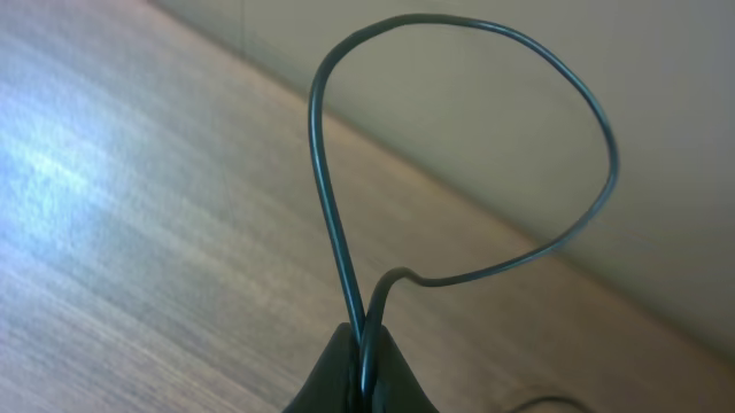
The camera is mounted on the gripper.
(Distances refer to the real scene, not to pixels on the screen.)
How far is the spot at pixel (164, 225) located from the spot at pixel (283, 254)? Round it. Spell it out. -> four inches
Depth-wise, the spot at pixel (410, 148) or the spot at pixel (164, 225): which comes first? -> the spot at pixel (164, 225)
Estimate the true distance between the spot at pixel (224, 24) and the spot at pixel (338, 139). Round it. Spell it out. -> six inches
What depth would a depth sensor at the camera report for the spot at pixel (338, 139)? Round it. Spell it out. -> fourteen inches
depth of the spot at pixel (334, 135) relative to the spot at pixel (283, 254), how much more
Round it. Spell it out. -> two inches
